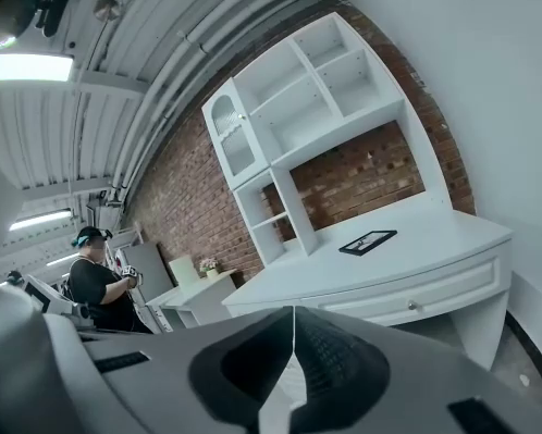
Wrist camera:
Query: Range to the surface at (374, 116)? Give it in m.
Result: about 0.60 m
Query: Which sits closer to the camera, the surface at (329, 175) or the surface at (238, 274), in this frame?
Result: the surface at (329, 175)
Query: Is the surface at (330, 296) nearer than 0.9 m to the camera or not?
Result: yes
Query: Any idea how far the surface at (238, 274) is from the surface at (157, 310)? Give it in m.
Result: about 1.09 m
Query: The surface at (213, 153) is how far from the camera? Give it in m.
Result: about 1.46 m
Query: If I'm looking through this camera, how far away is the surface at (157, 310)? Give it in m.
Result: about 1.53 m
